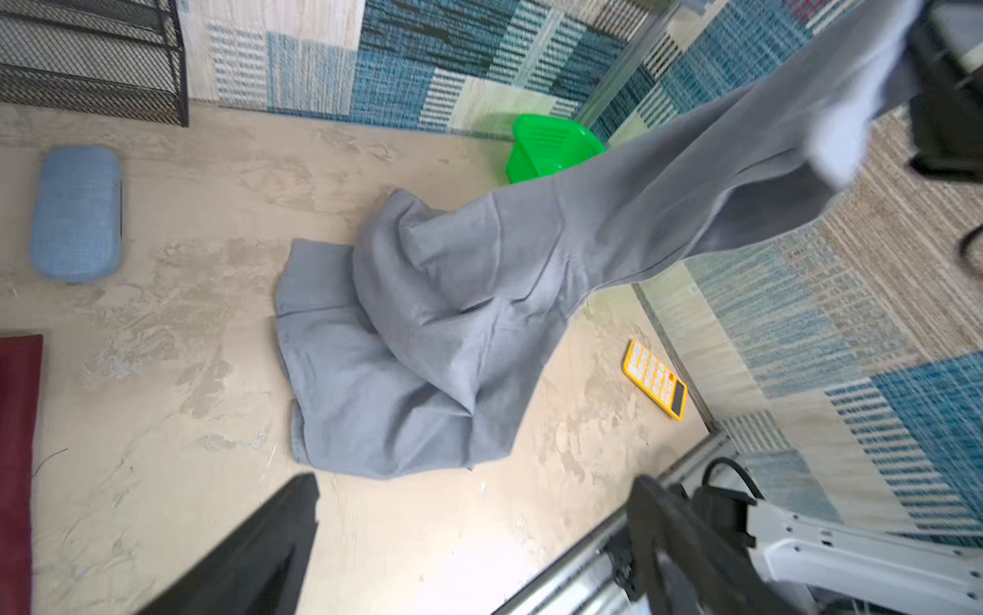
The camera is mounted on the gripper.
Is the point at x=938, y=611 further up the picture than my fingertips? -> No.
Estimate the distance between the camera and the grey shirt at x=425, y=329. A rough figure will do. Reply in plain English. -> Around 39 cm.
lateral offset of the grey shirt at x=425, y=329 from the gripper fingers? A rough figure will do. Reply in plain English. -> That's 5 cm to the left.
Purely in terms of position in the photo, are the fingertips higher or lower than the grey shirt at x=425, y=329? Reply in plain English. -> In the photo, the fingertips appear lower than the grey shirt at x=425, y=329.
